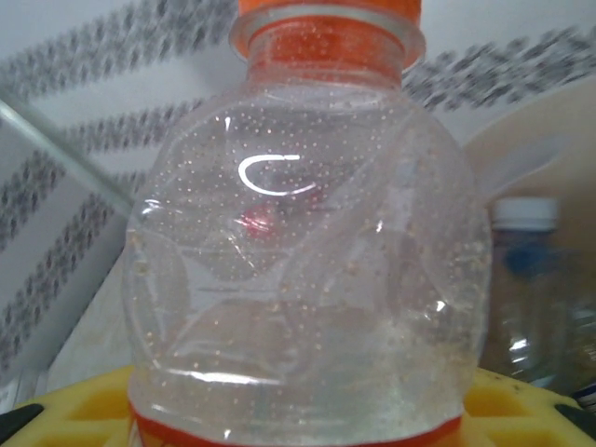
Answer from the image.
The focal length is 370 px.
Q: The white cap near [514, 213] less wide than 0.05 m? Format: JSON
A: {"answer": true}
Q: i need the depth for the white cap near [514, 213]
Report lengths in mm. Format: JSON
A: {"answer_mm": 215}
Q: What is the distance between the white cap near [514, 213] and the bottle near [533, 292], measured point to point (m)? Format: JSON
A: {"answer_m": 0.049}
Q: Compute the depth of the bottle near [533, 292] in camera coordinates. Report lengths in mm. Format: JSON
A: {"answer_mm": 218}
